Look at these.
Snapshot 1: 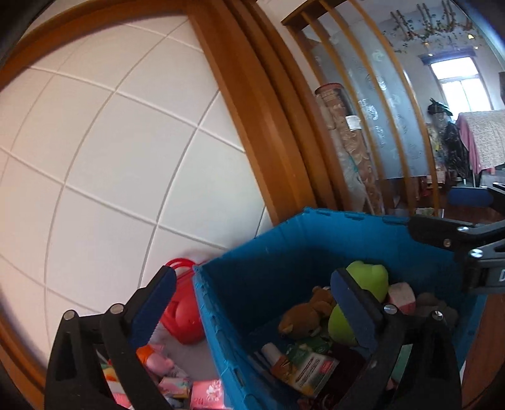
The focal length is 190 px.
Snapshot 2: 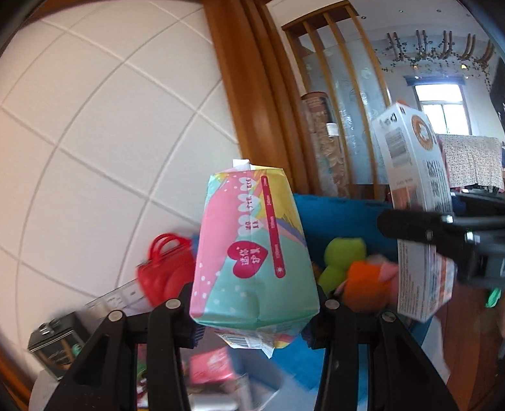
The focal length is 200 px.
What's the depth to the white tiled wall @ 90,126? about 47.6 cm
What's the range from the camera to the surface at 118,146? about 56.1 cm
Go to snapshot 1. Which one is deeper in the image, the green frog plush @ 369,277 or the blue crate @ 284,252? the blue crate
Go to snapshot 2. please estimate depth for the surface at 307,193 about 105.8 cm
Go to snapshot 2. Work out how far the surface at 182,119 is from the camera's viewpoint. about 72.8 cm
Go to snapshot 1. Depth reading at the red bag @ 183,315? about 53.4 cm
